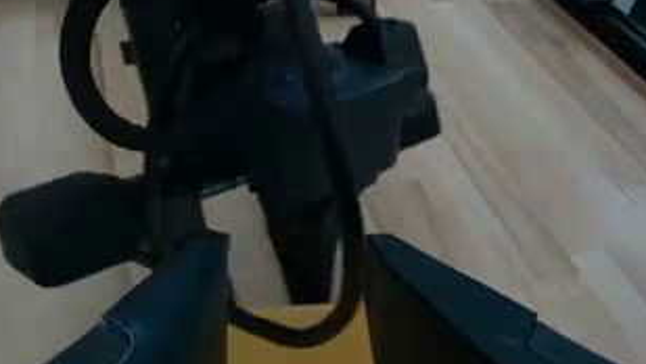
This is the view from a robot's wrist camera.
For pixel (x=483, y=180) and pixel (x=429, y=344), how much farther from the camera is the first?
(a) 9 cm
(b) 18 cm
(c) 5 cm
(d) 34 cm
d
